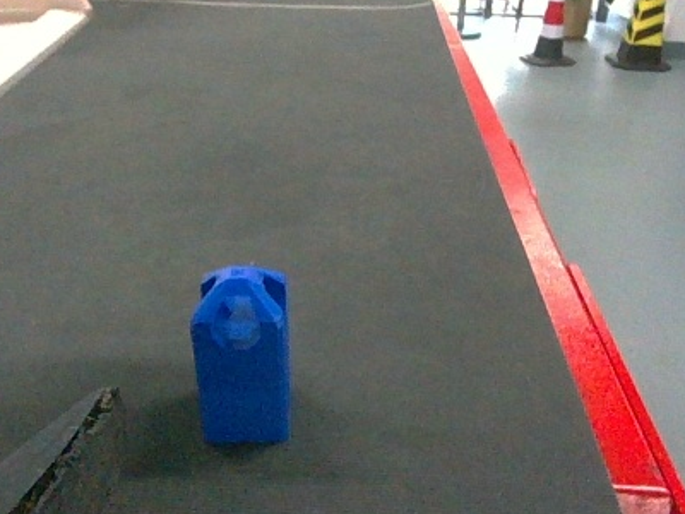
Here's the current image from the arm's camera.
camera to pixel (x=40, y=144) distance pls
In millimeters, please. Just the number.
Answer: 747
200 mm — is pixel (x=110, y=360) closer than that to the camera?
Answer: no
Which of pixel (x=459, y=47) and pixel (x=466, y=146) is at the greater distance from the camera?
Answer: pixel (x=459, y=47)
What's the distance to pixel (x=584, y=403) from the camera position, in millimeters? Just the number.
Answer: 403
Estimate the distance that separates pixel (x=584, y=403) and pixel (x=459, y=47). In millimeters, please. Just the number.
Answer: 863
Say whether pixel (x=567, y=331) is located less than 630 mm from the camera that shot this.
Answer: yes
